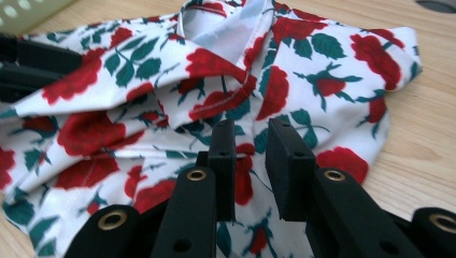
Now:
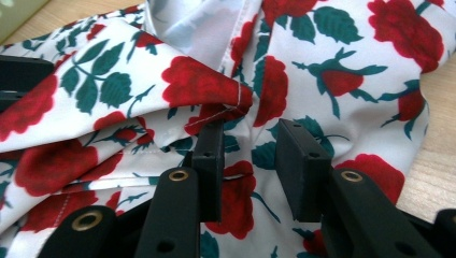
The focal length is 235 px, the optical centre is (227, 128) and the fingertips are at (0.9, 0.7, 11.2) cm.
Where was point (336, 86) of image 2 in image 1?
[325, 89]
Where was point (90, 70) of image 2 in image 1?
[130, 57]
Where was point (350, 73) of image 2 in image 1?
[336, 80]
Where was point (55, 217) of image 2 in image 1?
[82, 180]
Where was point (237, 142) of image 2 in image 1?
[243, 129]
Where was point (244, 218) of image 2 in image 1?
[245, 189]
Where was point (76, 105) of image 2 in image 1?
[116, 82]
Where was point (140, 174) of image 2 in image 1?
[158, 147]
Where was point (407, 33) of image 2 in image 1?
[376, 59]
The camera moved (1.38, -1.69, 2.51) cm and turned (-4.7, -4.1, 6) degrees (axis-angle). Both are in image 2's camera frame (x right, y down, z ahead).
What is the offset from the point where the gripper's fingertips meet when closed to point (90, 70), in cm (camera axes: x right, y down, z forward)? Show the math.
In image 1: (130, 57)
Lens distortion: small
With the camera's turn undone = (130, 57) rotated by (4.7, 4.1, -6) degrees = (139, 48)
Parallax in x = 139 - 90 = 49 px
Pixels from centre = 139 - 227 = -88 px
Depth = (focal length * move right - pixels from centre * move ahead) / parallax = (235 * 1.38 - (-88) * 2.51) / 49 = (324.3 - (-220.88)) / 49 = 545.18 / 49 = 11.1 cm
Right of the camera = (x - centre x) * depth / focal length = (90 - 227) * 11.1 / 235 = -6.5 cm
Down from the camera = (y - centre y) * depth / focal length = (70 - 128) * 11.1 / 235 = -2.7 cm
Offset = (right, down, depth) - fingertips = (-6.5, -2.7, 11.1) - (0.9, 0.7, 11.2) = (-7.4, -3.4, -0.1) cm
If I closed now, would that point be between the fingertips? no
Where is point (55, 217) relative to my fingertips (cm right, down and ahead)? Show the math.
In image 1: (82, 180)
Lens distortion: small
With the camera's turn undone = (82, 180) rotated by (4.7, 4.1, -6) degrees = (111, 172)
Parallax in x = 111 - 55 = 56 px
Pixels from centre = 111 - 227 = -116 px
Depth = (focal length * move right - pixels from centre * move ahead) / parallax = (235 * 1.38 - (-116) * 2.51) / 56 = (324.3 - (-291.16)) / 56 = 615.46 / 56 = 11.0 cm
Right of the camera ~ -8.2 cm
Down from the camera ~ 4.2 cm
Offset = (right, down, depth) - fingertips = (-8.2, 4.2, 11.0) - (0.9, 0.7, 11.2) = (-9.1, 3.5, -0.2) cm
If I closed now, would that point be between the fingertips? no
